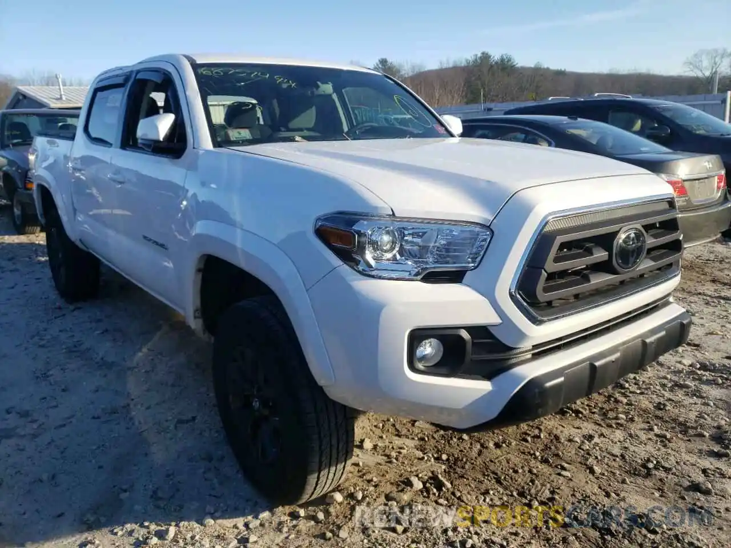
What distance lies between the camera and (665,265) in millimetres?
2799

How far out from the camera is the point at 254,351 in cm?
253

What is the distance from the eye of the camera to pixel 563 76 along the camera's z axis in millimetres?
48469

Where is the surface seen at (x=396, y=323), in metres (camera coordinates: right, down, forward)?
(0.10, 0.16, 2.04)

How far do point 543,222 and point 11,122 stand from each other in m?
9.76

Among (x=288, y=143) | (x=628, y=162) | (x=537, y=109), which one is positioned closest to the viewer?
(x=288, y=143)

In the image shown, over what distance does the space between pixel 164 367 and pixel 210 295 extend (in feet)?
4.21

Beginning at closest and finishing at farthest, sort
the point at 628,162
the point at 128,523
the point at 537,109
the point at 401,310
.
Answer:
1. the point at 401,310
2. the point at 128,523
3. the point at 628,162
4. the point at 537,109

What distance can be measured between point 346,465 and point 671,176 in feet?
14.1

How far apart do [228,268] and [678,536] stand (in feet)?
7.21

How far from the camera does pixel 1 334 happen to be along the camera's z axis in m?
4.87

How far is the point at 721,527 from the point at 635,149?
178 inches

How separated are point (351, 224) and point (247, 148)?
1.10 metres

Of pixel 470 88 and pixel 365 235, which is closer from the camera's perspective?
pixel 365 235

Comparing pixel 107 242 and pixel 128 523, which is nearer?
pixel 128 523

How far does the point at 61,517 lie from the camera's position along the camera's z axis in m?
2.68

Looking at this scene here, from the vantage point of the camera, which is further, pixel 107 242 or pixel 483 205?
pixel 107 242

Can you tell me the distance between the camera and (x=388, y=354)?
2.06 m

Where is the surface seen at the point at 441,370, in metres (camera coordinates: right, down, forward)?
(0.26, 0.33, 2.15)

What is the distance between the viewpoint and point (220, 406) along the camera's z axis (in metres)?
2.94

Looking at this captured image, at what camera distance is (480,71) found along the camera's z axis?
41.7 m

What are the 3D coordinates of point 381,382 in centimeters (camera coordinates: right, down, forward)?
(5, 36, 210)

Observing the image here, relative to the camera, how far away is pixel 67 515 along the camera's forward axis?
2695 mm
